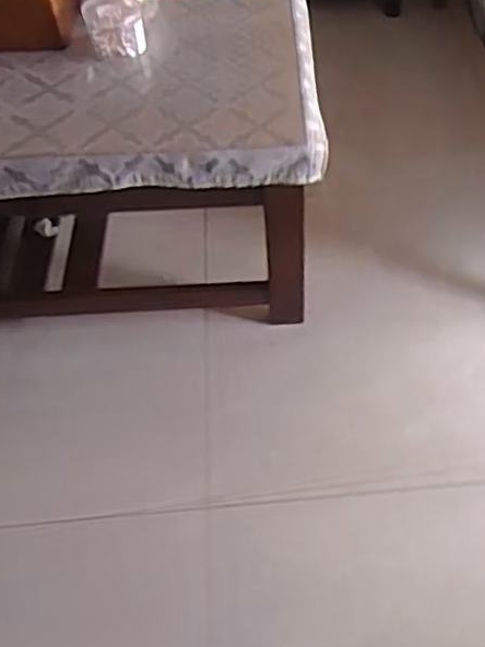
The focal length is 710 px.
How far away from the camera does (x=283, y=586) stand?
1.105m

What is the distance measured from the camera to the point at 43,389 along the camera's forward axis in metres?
1.354

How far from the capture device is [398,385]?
127.5 cm

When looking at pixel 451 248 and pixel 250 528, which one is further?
pixel 451 248

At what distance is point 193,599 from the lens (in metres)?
1.117

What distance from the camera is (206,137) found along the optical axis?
1090 millimetres

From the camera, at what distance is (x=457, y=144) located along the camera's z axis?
162.4 centimetres

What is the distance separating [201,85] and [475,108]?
0.752 meters

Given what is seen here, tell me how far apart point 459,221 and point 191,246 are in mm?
610

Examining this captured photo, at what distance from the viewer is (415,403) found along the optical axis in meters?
1.245

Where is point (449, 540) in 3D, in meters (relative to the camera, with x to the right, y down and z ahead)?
(0.328, 0.343, 1.105)

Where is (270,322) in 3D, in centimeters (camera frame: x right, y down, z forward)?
(5.7, -0.1, 140.2)

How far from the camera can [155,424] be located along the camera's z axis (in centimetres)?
129.9

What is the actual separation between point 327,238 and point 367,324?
357 millimetres

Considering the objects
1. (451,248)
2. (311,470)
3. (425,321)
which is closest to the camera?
(311,470)

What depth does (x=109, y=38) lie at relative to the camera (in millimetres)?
1226

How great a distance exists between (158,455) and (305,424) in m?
0.260

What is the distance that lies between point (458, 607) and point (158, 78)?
3.391 ft

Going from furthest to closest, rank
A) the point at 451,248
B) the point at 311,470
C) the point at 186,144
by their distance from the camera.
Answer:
the point at 451,248 > the point at 311,470 > the point at 186,144

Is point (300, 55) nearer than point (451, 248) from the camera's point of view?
Yes

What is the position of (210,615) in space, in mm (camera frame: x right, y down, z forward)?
(-46, 443, 1099)

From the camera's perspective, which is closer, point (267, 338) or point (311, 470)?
point (311, 470)

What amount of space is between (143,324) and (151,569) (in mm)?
462
